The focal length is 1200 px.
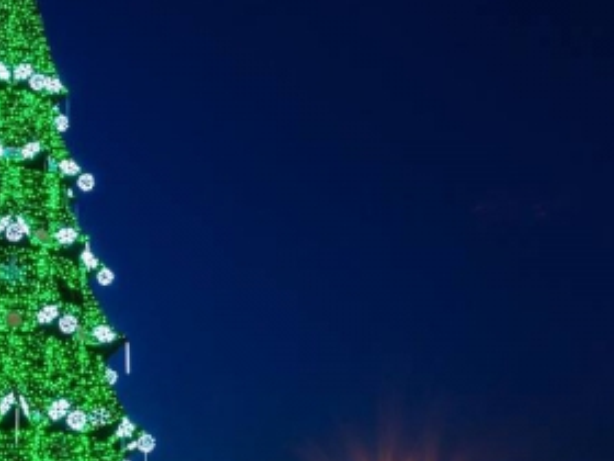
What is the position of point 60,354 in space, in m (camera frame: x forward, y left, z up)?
(25.59, 5.36, -2.68)

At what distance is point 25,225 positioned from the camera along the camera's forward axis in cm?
2614

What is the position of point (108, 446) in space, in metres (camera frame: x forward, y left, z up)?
(25.44, 4.28, -4.68)

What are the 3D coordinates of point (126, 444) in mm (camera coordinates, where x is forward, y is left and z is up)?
(26188, 4006, -4756)

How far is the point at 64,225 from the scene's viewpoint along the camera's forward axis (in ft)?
89.8

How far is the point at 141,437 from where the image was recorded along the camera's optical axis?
26392 millimetres

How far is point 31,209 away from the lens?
26.8 m

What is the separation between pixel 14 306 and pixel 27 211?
240cm

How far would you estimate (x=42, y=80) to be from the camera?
1113 inches

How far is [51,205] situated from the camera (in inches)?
1076

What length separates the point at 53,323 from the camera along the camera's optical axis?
25489 mm

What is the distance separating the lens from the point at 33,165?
27647mm

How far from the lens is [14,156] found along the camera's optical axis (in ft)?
89.7
